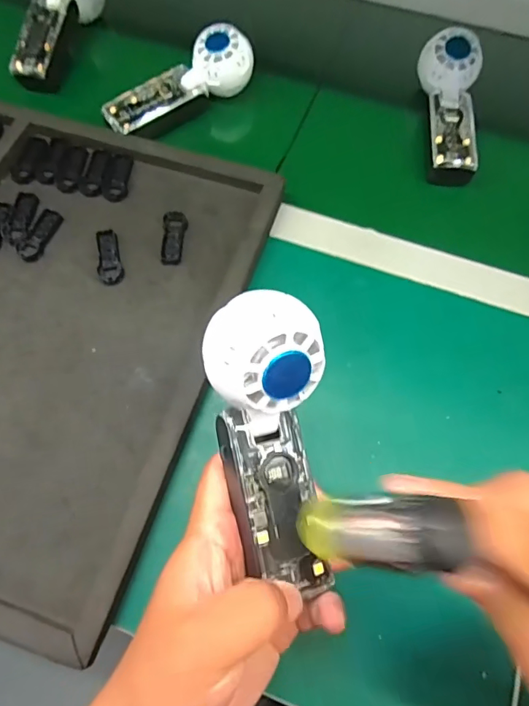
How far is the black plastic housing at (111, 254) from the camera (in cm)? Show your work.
Edge pixels: (103, 230), (114, 285)
Actual span ≈ 5.1 cm
Span in pixels = √((114 − 103)² + (285 − 230)²) = 56 px
Focal length ≈ 480 px
Distance from the camera = focal length × actual span ÷ span in pixels = 480 × 5.1 ÷ 56 = 43.7 cm
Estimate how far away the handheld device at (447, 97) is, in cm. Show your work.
Edge pixels: (450, 26), (449, 186)
Actual span ≈ 16.7 cm
Span in pixels = √((450 − 449)² + (186 − 26)²) = 160 px
Distance from the camera = focal length × actual span ÷ span in pixels = 480 × 16.7 ÷ 160 = 50.1 cm
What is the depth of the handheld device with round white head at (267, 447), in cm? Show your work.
Edge pixels: (261, 289), (272, 580)
Actual span ≈ 15.6 cm
Span in pixels = √((272 − 261)² + (580 − 289)²) = 291 px
Distance from the camera = focal length × actual span ÷ span in pixels = 480 × 15.6 ÷ 291 = 25.7 cm
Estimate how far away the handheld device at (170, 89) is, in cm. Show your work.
Edge pixels: (114, 131), (243, 33)
Actual span ≈ 16.9 cm
Span in pixels = √((243 − 114)² + (131 − 33)²) = 162 px
Distance from the camera = focal length × actual span ÷ span in pixels = 480 × 16.9 ÷ 162 = 50.1 cm
